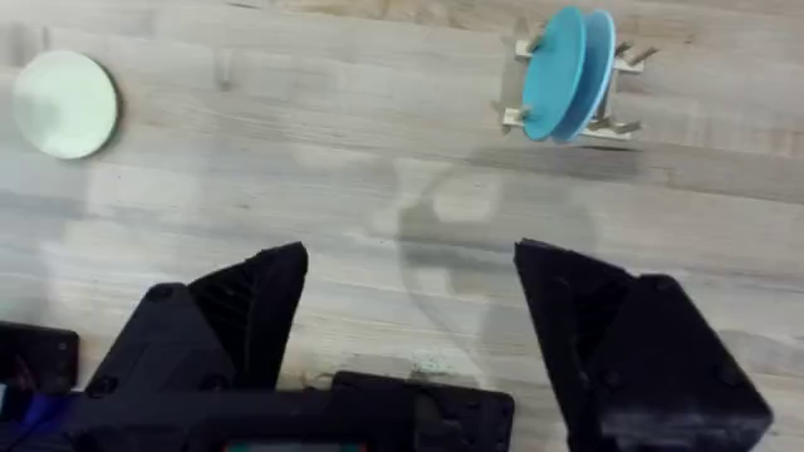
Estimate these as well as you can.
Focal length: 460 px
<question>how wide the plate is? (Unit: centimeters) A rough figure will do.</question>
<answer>12</answer>
